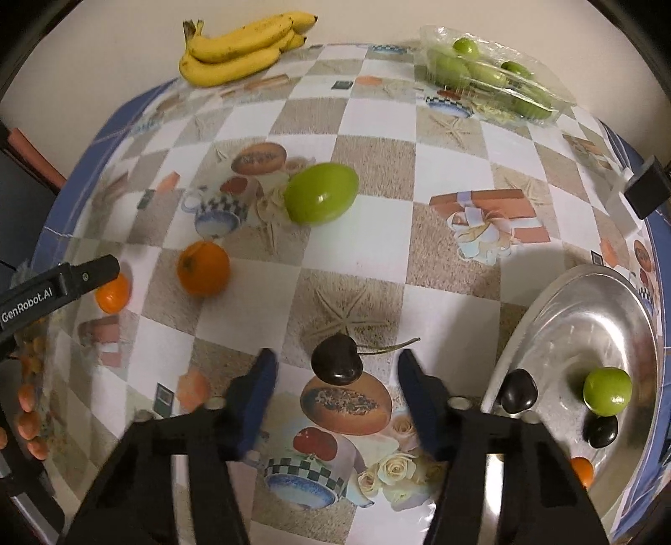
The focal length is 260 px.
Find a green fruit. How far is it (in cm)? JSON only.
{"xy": [320, 193], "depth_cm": 14.3}
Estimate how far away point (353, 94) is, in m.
0.21
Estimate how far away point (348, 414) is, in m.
0.14
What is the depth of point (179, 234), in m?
0.19
